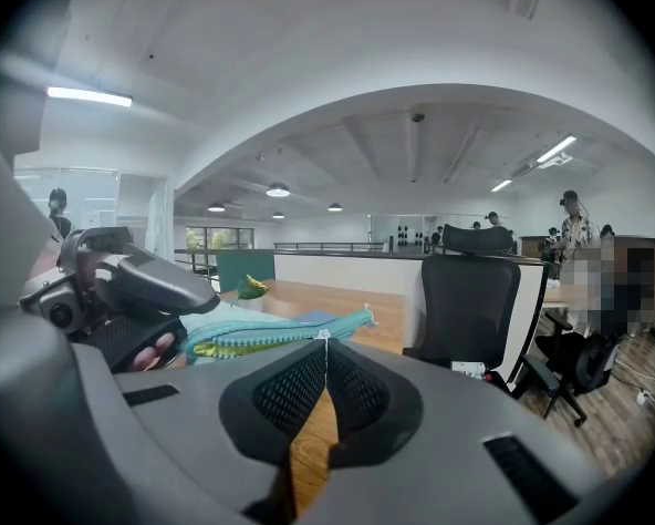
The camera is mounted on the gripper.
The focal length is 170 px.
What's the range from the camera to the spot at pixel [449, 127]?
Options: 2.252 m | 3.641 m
2.252 m
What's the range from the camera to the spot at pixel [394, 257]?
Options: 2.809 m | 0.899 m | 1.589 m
0.899 m
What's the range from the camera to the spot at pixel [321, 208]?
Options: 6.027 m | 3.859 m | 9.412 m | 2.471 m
6.027 m
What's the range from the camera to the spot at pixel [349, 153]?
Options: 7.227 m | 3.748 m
3.748 m
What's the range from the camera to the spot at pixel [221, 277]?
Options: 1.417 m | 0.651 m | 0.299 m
1.417 m
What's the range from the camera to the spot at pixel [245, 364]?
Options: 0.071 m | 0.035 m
0.071 m
